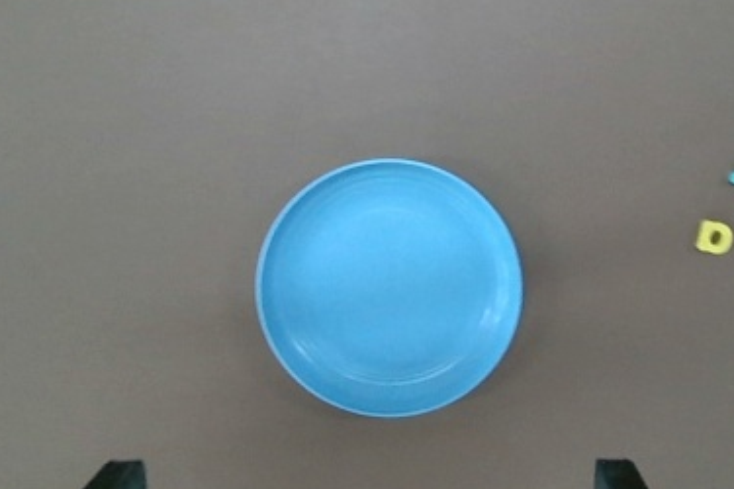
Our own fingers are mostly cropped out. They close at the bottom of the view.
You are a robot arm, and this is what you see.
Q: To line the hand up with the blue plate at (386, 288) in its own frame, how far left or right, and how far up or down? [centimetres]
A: Left 1.7 cm and down 5.0 cm
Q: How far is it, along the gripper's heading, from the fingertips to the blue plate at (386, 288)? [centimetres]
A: 41.7 cm
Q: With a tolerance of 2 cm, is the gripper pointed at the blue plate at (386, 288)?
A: No
